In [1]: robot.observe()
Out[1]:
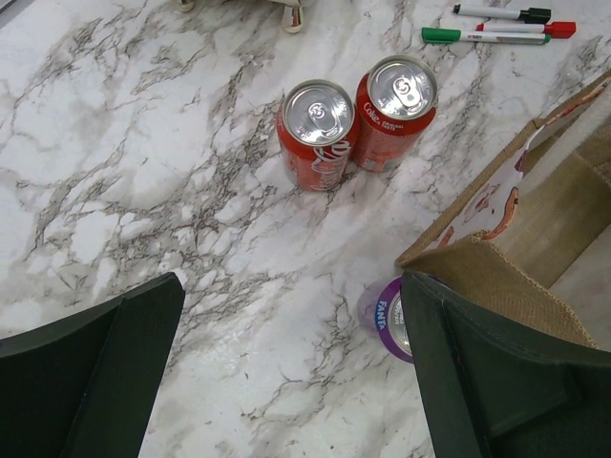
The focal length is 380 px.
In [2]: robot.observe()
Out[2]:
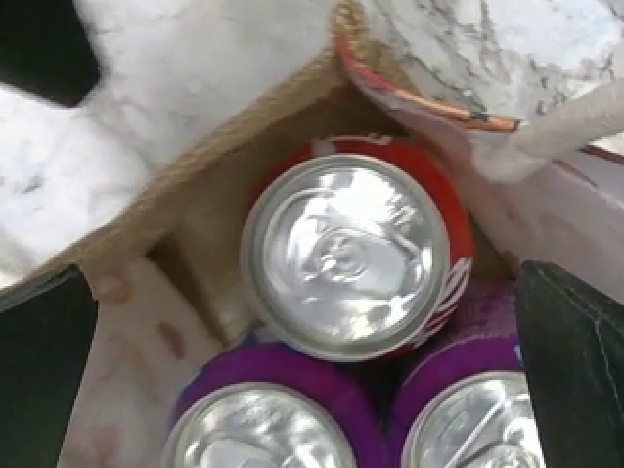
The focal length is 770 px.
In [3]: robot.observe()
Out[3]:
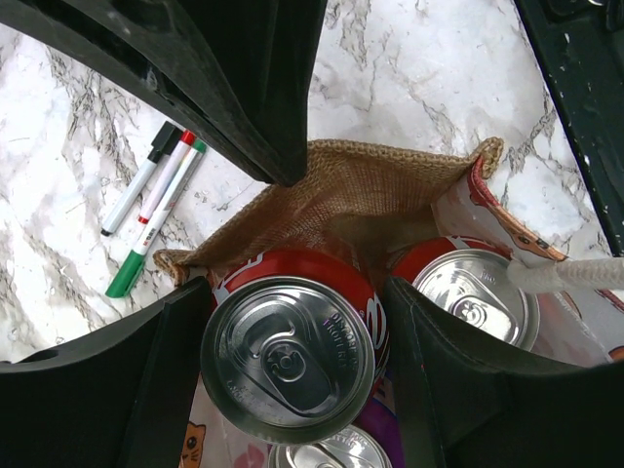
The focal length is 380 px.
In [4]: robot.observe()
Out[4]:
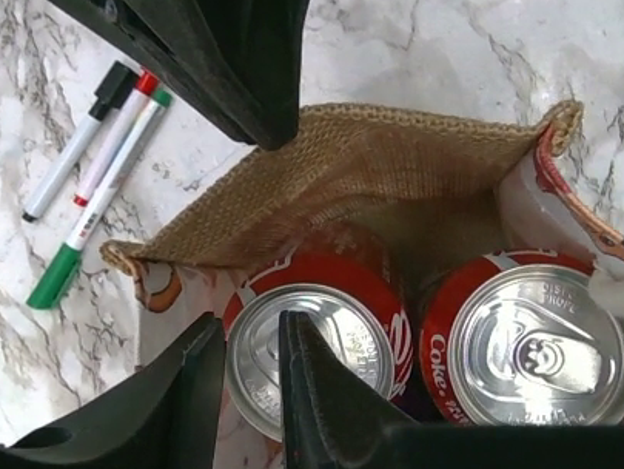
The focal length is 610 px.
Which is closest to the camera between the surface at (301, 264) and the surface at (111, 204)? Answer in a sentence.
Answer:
The surface at (301, 264) sits closer.
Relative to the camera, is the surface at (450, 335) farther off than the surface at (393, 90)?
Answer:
no
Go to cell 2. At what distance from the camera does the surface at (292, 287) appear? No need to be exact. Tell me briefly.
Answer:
8 inches.
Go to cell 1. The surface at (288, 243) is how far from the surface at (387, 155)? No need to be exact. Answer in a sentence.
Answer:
The distance is about 5 inches.
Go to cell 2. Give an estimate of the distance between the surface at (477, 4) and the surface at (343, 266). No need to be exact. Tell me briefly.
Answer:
6 inches or so.
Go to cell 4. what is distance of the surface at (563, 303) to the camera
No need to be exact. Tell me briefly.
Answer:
Maybe 7 inches.
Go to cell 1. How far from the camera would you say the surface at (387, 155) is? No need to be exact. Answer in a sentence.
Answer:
That's 13 inches.
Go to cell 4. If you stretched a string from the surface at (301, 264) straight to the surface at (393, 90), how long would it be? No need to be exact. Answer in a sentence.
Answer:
The distance is about 6 inches.
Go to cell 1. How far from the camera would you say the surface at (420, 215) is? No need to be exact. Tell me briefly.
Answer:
Roughly 15 inches from the viewpoint.
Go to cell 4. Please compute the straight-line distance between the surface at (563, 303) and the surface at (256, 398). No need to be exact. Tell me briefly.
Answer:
Looks like 4 inches.
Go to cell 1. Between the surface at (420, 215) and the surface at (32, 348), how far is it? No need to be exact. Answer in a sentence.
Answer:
They're about 14 inches apart.
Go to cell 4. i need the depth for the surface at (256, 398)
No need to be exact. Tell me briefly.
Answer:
Roughly 7 inches from the viewpoint.
